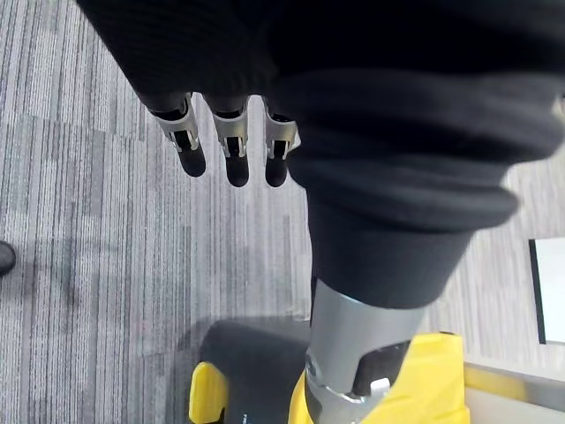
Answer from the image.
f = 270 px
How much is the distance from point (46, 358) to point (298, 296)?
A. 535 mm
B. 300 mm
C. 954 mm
A
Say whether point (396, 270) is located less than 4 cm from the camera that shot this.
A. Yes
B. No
B
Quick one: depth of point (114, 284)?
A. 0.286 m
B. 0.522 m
B
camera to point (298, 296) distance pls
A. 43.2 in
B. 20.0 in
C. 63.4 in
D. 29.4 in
D
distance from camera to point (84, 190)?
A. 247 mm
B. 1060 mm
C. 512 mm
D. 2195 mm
C
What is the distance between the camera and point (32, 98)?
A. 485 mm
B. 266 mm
A
